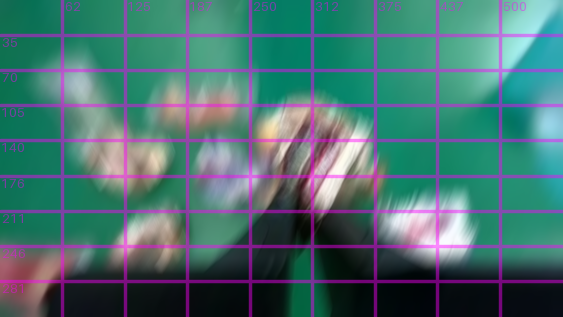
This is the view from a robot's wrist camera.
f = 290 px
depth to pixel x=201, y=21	238mm.
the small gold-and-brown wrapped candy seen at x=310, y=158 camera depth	96mm.
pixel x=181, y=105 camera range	197mm.
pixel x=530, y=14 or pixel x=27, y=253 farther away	Pixel x=530, y=14.
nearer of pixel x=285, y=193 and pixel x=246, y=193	Pixel x=285, y=193.
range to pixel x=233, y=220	169mm.
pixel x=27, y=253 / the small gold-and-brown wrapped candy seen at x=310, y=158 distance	164mm.
